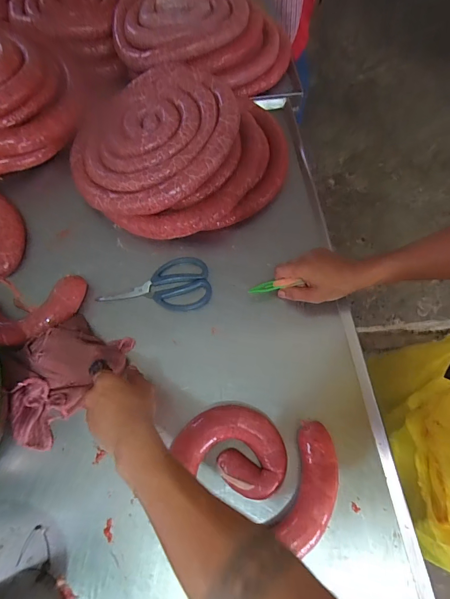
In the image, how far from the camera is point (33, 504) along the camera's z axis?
0.461 m

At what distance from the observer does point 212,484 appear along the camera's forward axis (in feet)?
1.525

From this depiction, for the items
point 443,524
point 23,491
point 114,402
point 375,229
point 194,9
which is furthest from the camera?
point 375,229

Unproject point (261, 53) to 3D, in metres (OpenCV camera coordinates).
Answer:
(0.076, -0.518, 0.704)

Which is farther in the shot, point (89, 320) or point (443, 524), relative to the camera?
point (89, 320)

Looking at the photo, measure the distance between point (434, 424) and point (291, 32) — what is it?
5.015 ft

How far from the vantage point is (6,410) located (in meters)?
0.492

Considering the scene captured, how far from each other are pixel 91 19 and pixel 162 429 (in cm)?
81.0

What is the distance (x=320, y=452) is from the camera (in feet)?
1.471

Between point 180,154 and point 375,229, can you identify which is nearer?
point 180,154

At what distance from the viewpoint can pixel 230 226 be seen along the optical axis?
60.8cm

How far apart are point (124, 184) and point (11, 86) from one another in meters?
0.262

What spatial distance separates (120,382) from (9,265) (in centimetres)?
33.7

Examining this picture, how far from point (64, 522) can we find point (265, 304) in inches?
16.58

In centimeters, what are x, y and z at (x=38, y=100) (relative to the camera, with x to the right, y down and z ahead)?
(-33.8, -36.0, 60.7)

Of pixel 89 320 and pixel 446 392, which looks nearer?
pixel 446 392

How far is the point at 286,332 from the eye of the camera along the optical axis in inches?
21.44

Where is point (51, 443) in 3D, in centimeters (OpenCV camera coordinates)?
(-24.9, 20.7, 48.2)

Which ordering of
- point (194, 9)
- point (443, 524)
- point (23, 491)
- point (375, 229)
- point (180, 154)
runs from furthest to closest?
1. point (375, 229)
2. point (194, 9)
3. point (180, 154)
4. point (23, 491)
5. point (443, 524)

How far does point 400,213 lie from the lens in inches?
62.98

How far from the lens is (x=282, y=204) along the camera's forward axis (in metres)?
0.626

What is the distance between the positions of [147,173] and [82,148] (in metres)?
0.181

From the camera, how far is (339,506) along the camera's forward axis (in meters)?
0.460
